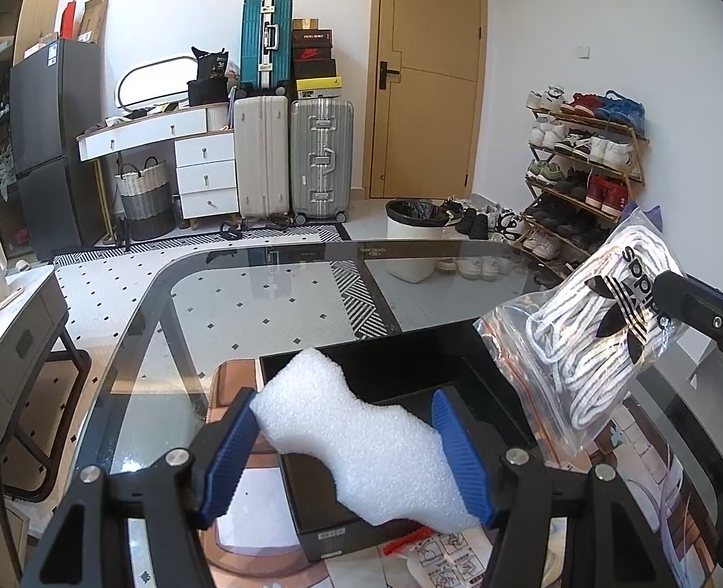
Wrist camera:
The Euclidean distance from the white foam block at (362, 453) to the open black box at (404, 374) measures 15.5 cm.
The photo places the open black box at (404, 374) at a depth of 24.8 cm.
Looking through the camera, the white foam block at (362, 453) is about 9.7 cm away.
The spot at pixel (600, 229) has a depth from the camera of 129.0 cm.
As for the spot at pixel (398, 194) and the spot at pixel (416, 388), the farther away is the spot at pixel (398, 194).
